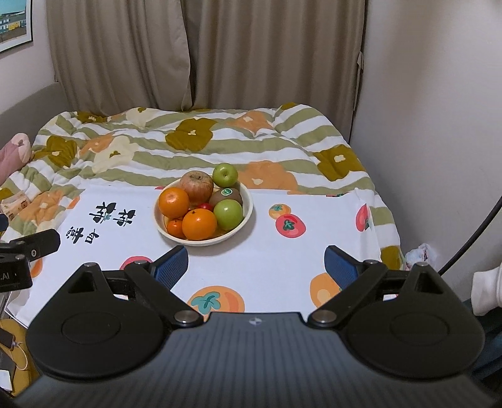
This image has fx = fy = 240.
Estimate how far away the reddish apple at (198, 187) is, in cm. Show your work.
Actual size ≈ 7.0 cm
Endpoints: (186, 172), (208, 199)
Size in the image = √((208 − 186)² + (199 − 172)²) = 35 px
Depth = focal length × actual size ÷ size in the image = 240 × 7.0 ÷ 35 = 48.0 cm
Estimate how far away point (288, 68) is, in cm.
126.7
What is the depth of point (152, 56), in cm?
112.1
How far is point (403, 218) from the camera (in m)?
0.879
